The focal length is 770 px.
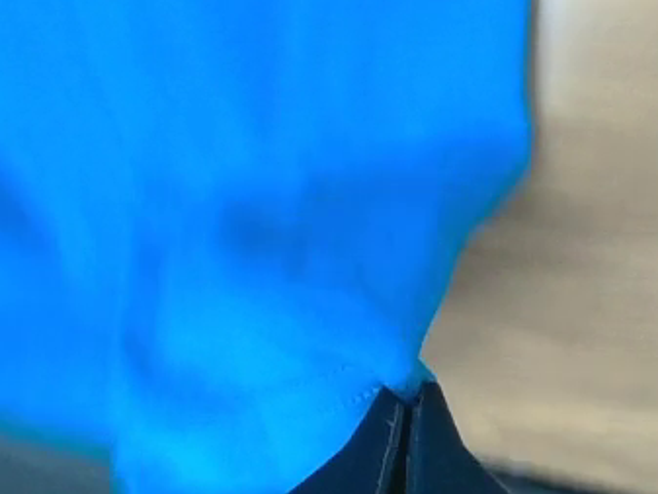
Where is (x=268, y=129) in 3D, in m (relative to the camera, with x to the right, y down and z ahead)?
(-0.013, -0.025, 0.173)

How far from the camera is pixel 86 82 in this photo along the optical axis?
0.191 m

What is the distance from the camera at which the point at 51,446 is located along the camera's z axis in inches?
13.17

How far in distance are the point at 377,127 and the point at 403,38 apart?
0.065ft

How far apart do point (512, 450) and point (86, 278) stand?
134 millimetres

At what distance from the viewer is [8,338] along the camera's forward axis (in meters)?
0.262

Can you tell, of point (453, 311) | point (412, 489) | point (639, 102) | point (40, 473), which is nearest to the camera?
point (412, 489)

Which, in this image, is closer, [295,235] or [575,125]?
[575,125]

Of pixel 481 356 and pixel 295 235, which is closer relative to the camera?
pixel 295 235

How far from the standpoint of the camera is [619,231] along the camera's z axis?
0.526ft

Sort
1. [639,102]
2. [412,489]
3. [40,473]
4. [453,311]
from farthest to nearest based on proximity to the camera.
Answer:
[40,473] → [453,311] → [639,102] → [412,489]

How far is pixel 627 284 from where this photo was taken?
0.167 meters

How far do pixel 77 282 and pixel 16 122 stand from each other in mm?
51

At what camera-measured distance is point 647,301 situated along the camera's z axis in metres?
0.168

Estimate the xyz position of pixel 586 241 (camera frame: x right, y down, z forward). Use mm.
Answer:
(57, -1, 165)

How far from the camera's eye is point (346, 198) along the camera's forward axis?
172mm

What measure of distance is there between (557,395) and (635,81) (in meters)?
0.092

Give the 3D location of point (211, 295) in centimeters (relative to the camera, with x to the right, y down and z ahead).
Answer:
(-2.9, 1.2, 19.7)

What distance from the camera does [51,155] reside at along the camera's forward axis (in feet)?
0.689

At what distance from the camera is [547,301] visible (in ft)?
0.592

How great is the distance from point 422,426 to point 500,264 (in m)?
0.071

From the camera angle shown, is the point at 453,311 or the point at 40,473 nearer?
the point at 453,311

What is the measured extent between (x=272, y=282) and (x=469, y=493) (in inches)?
4.03
